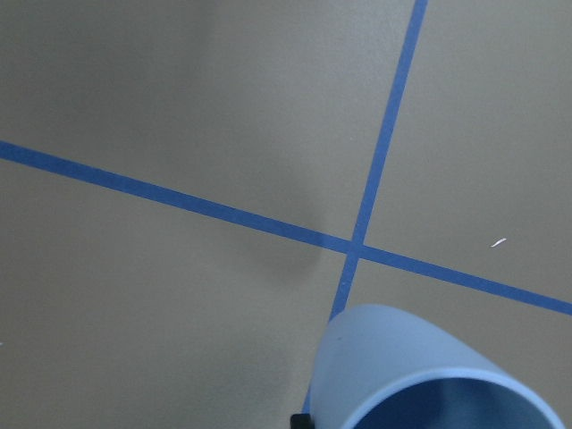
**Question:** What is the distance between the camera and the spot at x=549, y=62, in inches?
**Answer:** The z-distance from the camera to the spot at x=549, y=62 is 13.3 in.

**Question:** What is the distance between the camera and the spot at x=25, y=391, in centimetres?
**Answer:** The spot at x=25, y=391 is at a depth of 25.8 cm.

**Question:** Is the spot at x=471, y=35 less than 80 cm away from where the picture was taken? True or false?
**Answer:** True.

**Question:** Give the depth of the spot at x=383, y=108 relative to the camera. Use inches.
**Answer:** The spot at x=383, y=108 is at a depth of 12.0 in.

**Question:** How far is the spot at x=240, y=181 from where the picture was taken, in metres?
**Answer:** In this image, the depth of the spot at x=240, y=181 is roughly 0.283 m.

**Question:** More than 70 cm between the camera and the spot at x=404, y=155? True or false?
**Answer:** False.

